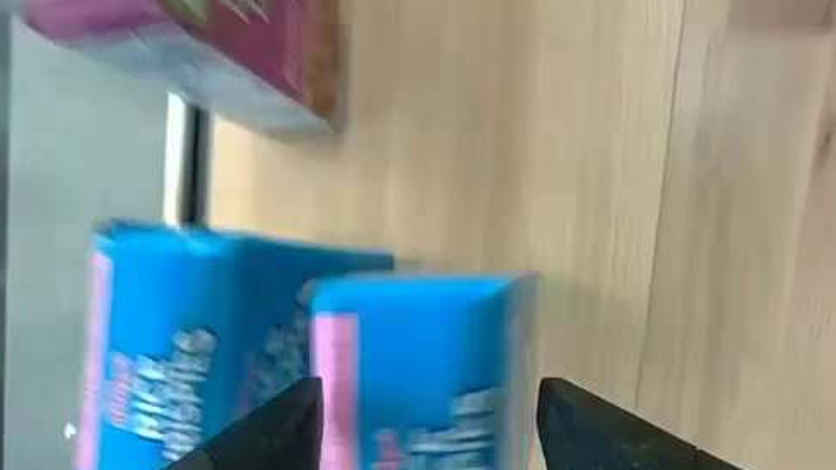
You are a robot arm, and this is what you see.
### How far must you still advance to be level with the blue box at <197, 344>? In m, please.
0.009 meters

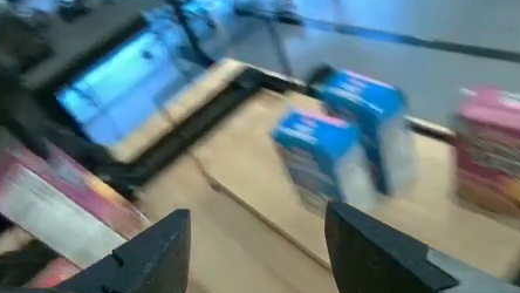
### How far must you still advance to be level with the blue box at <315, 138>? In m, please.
0.223 meters

